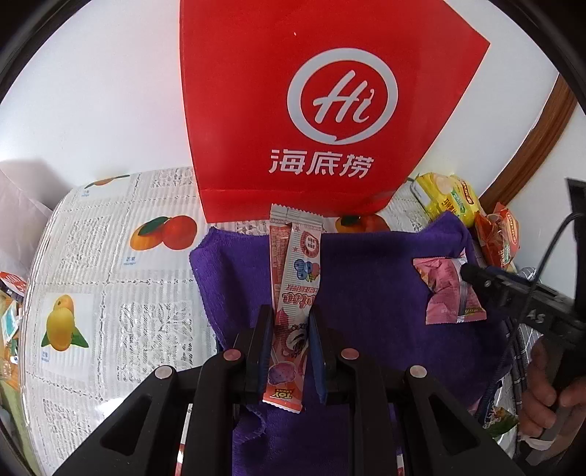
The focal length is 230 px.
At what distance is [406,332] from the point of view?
20.1 cm

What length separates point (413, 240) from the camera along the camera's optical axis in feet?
0.768

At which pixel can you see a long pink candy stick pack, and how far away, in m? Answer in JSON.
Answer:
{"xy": [293, 293], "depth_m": 0.106}

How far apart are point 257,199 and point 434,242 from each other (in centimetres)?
21.9

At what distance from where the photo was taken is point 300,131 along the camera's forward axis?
0.151 meters

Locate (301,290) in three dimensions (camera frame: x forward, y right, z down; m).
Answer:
(0.108, 0.006, 0.018)

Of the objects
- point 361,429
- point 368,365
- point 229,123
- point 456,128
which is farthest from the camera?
point 456,128

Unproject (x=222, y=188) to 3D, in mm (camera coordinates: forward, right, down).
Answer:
(197, -62, -62)

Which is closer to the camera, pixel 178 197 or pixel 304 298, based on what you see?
pixel 304 298

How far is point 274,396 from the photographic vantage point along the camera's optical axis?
0.339ft

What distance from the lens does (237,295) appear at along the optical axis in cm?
18.2

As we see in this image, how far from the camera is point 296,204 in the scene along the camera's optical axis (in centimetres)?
23.3

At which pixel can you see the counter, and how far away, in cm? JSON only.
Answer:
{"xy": [110, 293], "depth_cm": 17.3}

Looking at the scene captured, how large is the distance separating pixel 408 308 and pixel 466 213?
210 millimetres

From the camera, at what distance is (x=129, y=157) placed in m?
0.240

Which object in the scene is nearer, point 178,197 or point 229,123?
point 229,123

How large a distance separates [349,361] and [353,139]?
163 mm

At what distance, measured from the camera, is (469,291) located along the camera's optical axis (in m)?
0.180

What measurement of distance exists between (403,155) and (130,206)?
1.053 feet
